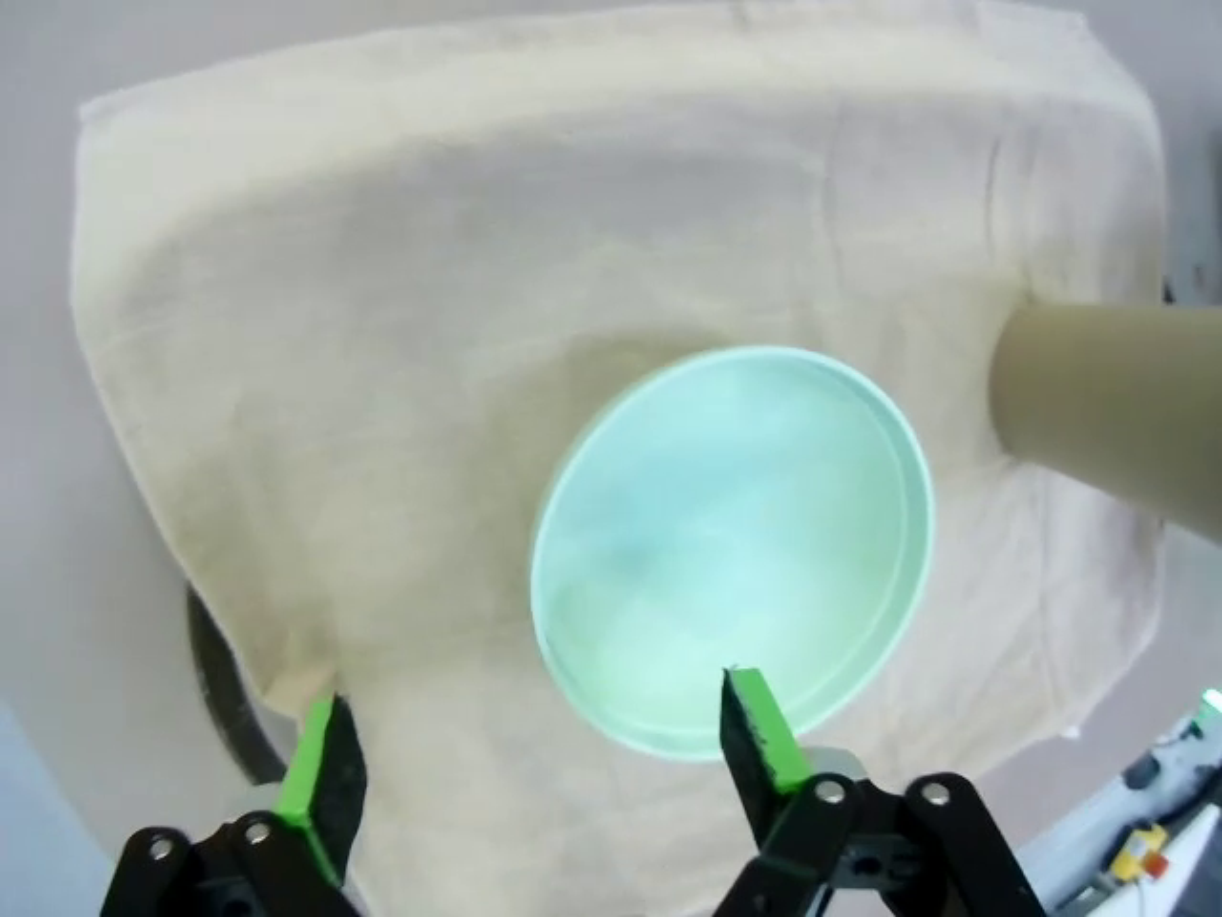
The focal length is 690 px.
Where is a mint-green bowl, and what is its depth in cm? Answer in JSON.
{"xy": [736, 554], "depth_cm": 21.7}
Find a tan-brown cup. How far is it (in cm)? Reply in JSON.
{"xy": [1108, 409], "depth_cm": 18.0}
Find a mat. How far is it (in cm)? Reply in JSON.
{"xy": [384, 287], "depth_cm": 18.1}
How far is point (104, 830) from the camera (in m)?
0.206
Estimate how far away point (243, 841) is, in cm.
8.7
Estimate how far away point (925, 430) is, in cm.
23.4
